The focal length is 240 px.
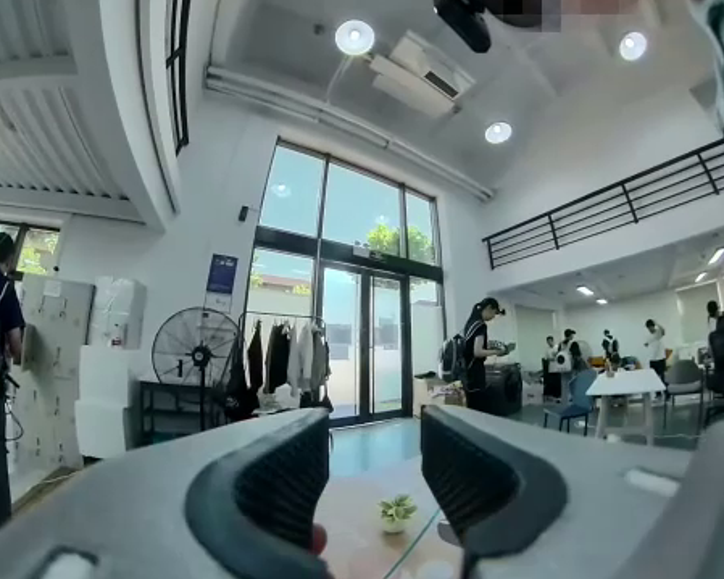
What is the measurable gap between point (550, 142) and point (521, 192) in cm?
131.5

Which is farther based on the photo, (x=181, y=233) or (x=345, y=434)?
(x=345, y=434)

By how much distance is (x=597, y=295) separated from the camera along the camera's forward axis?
14.783ft

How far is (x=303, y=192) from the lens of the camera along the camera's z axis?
3.689 metres

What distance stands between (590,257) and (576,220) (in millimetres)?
784

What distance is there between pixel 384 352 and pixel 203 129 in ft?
14.254

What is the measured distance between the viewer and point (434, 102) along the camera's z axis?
3442 mm

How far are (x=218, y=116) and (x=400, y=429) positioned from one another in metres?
5.355

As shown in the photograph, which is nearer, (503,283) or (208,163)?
(208,163)

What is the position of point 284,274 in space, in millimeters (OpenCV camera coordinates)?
(-1074, -202, 3297)

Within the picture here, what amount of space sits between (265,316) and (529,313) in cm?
642.9

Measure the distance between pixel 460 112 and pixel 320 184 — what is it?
3390 millimetres

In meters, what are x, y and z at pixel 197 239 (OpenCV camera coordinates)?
(-1.951, -0.591, 2.569)

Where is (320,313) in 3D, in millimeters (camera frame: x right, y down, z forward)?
(-599, 344, 3422)

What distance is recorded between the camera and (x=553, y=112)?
3687 millimetres

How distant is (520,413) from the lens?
339.0 centimetres

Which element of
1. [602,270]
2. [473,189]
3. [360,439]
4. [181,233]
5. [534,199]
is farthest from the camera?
[473,189]

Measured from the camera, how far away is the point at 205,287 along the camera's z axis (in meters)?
2.527

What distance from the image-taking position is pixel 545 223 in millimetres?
3995

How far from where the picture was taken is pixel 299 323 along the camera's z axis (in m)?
3.021

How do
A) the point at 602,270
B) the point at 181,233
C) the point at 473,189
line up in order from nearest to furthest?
1. the point at 181,233
2. the point at 602,270
3. the point at 473,189

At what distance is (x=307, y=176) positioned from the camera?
377.6 centimetres
